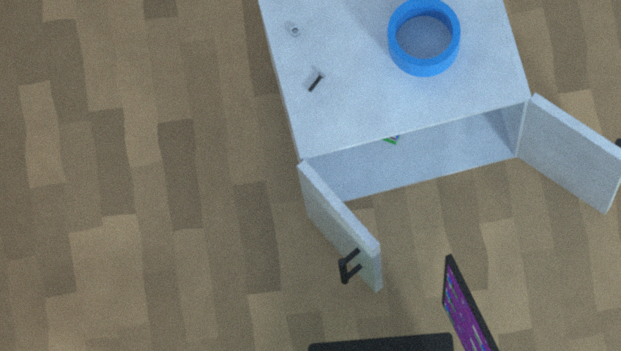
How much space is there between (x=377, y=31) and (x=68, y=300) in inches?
24.55

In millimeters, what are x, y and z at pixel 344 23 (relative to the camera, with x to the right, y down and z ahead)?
(46, -205, 2664)

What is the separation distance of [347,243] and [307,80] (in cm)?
24.7

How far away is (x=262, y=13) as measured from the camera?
8.770 feet

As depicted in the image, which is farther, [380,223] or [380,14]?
[380,223]

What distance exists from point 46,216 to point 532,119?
2.426 ft

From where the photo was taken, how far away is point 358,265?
278.0 cm

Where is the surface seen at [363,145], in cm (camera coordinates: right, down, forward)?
(7.8, -4.5, 291.6)

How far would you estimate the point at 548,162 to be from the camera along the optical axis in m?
2.829

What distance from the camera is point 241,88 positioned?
295.6 cm

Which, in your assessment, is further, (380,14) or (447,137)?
(447,137)

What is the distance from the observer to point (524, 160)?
2898mm

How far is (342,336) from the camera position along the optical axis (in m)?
2.855

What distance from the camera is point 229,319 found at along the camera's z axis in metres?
2.870

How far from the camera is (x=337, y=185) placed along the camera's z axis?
9.522ft

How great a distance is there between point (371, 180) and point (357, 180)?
0.067ft

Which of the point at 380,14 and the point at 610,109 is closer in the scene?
the point at 380,14

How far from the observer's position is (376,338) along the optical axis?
9.356ft

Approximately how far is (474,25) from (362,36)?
5.96 inches

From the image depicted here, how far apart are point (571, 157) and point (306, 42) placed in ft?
1.320

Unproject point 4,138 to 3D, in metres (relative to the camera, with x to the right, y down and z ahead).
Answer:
(-0.456, -0.055, 2.955)
